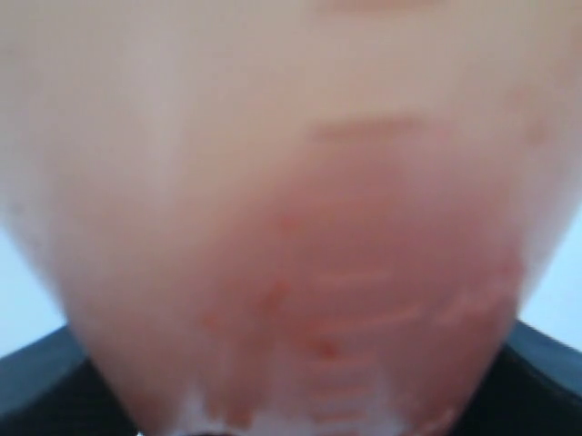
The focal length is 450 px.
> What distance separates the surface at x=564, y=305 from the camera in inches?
Estimated at 8.3 inches.
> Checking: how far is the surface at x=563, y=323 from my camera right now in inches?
Maybe 8.2 inches.
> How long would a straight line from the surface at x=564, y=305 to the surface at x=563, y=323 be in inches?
About 0.3 inches apart.
